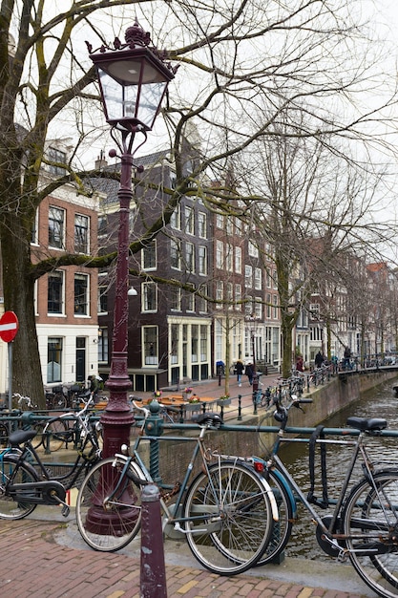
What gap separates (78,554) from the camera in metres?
4.02

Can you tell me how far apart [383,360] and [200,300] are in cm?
2005

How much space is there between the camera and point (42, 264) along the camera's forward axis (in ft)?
34.3

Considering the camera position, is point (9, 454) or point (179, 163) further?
point (179, 163)

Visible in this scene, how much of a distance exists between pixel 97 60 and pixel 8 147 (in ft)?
16.4

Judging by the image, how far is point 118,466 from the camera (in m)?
4.16

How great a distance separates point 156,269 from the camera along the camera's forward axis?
90.1 ft

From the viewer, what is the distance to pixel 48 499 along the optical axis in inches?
187

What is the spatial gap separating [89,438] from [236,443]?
9689 millimetres

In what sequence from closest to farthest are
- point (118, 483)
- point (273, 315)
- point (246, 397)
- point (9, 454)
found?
point (118, 483) < point (9, 454) < point (246, 397) < point (273, 315)

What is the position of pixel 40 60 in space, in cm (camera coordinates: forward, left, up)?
(1068, 320, 480)

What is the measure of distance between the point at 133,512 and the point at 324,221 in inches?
214

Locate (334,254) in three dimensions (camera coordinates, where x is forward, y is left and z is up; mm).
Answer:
(7516, -1924, 630)

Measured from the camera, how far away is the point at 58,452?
935 cm

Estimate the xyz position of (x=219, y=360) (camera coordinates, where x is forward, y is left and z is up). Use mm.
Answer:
(32438, -1228, -3773)

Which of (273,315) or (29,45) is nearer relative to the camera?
(29,45)

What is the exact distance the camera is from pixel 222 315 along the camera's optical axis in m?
25.1

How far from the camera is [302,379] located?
22.7 metres

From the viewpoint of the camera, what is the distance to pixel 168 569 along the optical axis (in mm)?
3672

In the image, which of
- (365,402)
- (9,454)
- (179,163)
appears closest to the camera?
(9,454)

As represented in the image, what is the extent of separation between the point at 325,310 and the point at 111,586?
6.61 m

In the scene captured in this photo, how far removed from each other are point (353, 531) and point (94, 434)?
304 centimetres

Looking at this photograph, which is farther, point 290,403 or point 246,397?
point 246,397
